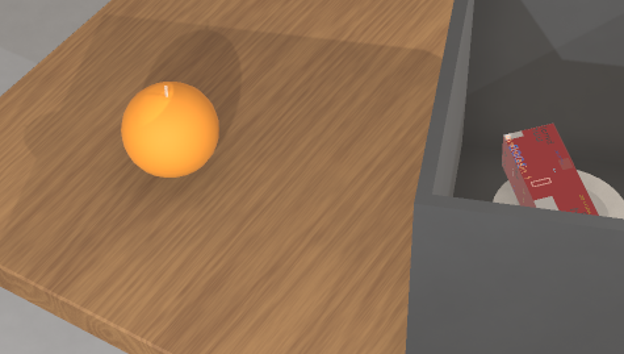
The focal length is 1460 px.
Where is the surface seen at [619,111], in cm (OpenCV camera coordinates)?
(25.6, -5.5, 122.6)

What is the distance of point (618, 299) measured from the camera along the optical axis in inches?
37.76

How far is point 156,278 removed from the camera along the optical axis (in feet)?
3.878

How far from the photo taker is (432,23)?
55.51 inches

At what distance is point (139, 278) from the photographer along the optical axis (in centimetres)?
118.2

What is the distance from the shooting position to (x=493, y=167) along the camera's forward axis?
1264 millimetres

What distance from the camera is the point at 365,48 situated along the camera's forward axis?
1.385 m

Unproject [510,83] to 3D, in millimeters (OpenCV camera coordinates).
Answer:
(166, -78, 1228)

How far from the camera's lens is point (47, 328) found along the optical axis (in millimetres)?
2043

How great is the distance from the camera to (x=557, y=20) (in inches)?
46.17

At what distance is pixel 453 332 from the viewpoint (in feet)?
3.327

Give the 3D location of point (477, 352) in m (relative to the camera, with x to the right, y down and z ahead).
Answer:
(0.116, 0.122, 1.024)
